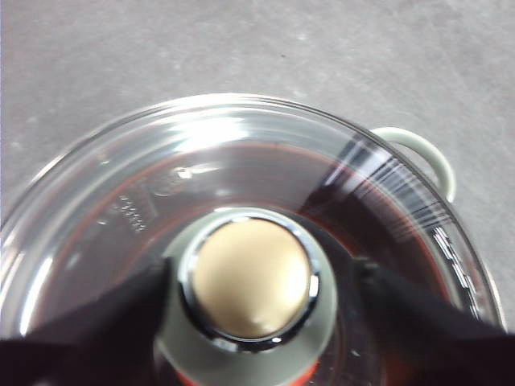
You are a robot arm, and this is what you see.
- fingertips → the knob at pixel [252, 277]: 1 centimetre
